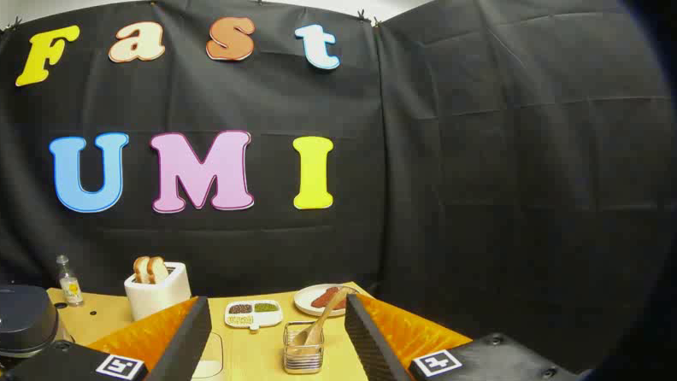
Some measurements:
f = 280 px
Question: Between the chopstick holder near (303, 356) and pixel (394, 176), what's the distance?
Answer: Just about 991 millimeters.

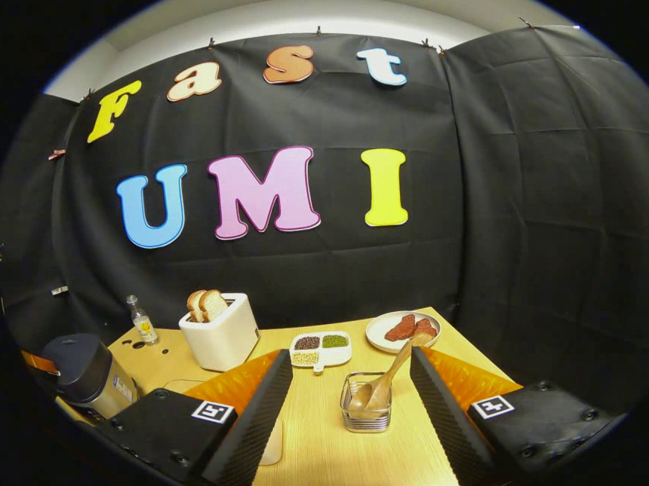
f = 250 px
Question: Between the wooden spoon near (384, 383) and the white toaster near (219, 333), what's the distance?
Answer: Just about 374 millimeters.

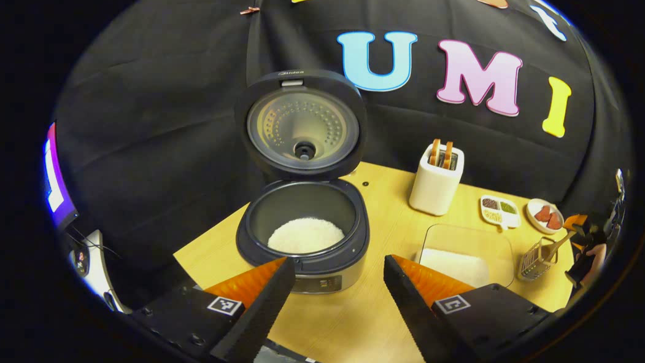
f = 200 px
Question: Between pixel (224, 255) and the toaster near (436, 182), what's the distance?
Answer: Just about 567 millimeters.

